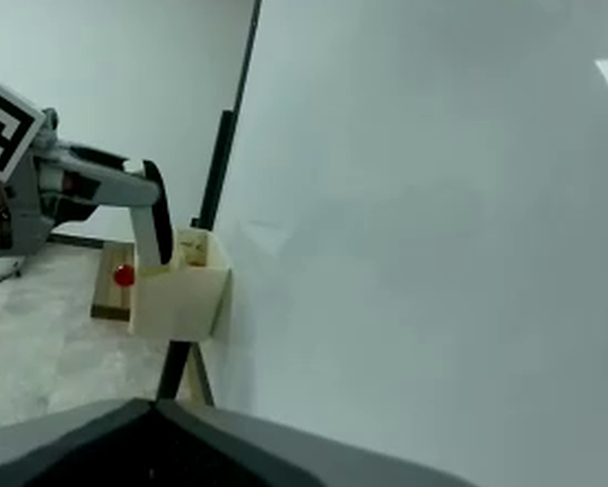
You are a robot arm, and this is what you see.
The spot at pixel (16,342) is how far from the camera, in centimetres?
109.6 centimetres

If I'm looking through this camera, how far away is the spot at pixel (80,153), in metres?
0.272 metres

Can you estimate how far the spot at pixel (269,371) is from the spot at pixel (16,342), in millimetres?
1560 millimetres

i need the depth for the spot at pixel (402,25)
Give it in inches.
7.0 inches

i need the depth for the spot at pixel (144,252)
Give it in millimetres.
294 millimetres

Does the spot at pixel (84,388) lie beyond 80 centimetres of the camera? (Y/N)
Y

